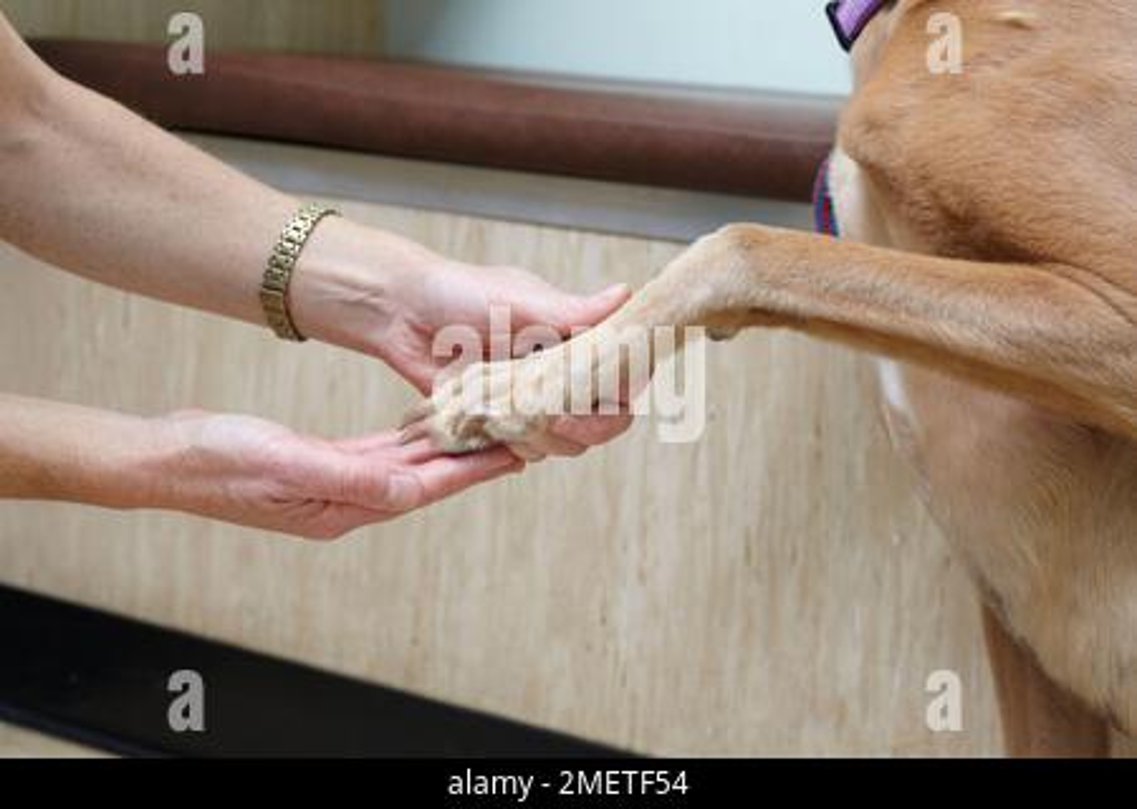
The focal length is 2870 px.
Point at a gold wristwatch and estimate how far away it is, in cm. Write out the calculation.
Pixel: (286, 269)
Endpoints: (274, 332), (309, 203)
Apparent span = sqrt((309 - 274)**2 + (332 - 203)**2) = 134 px
True span ~ 6.0 cm
Depth = focal length * true span / apparent span = 2870 * 6.0 / 134 = 128.5 cm
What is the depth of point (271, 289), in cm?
129.1
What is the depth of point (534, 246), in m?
1.53
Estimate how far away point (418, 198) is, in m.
1.58
